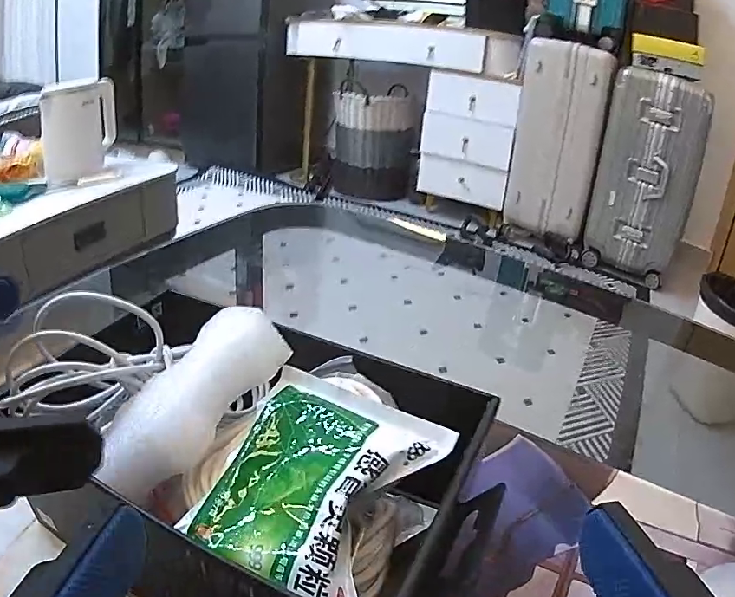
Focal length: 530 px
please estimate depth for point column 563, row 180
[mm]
About 1732mm

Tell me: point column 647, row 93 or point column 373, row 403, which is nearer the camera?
Point column 373, row 403

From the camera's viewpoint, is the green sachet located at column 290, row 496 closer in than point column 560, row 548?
Yes

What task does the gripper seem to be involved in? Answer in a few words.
Picking or placing items in a box

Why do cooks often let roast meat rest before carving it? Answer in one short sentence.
Resting helps the meat hold on to more of its juices when it is cut.

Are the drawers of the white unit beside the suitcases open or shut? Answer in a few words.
They are shut

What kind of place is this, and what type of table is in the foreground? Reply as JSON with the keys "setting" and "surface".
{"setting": "room in a home", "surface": "glass-topped table"}

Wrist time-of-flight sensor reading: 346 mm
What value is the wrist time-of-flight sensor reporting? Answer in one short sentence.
The wrist time-of-flight sensor is reporting 346 mm.

